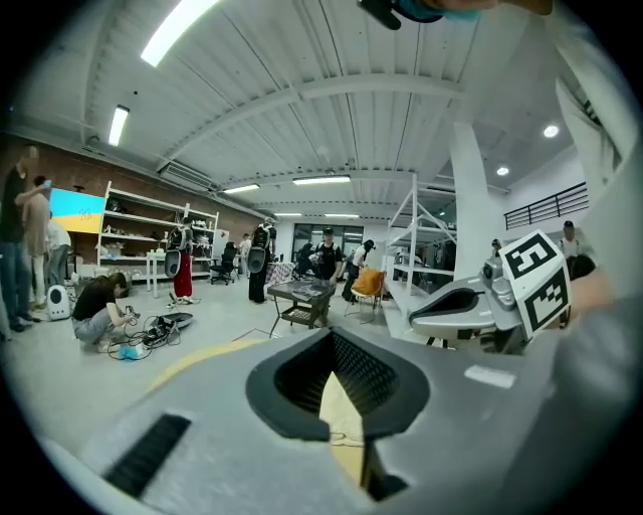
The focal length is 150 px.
How far does the camera sit from the surface at (419,160)? No need to be exact. Say it as you would aloud.
two hundred thirty-two centimetres
Can you estimate how far the surface at (232,247) is from the surface at (419,160)? No need to be exact. Say it as you would aloud.
five hundred one centimetres
From the camera, how far is the surface at (218,256)? No need to be exact. Say it as you would aloud.
four hundred eight centimetres
I want to know how far the surface at (350,134) is from the surface at (235,138). No need to be exact. Say it as you would aloud.
two hundred centimetres
Range to the surface at (239,312)? No need to be exact. Say it as you would aloud.
two hundred twenty-one centimetres
What's the camera depth reading for the surface at (350,134)? No need to be exact. Say it as you would aloud.
two hundred one centimetres
Report the depth value at the surface at (313,192). No need to be exact. Say it as you would aloud.
four hundred forty-five centimetres
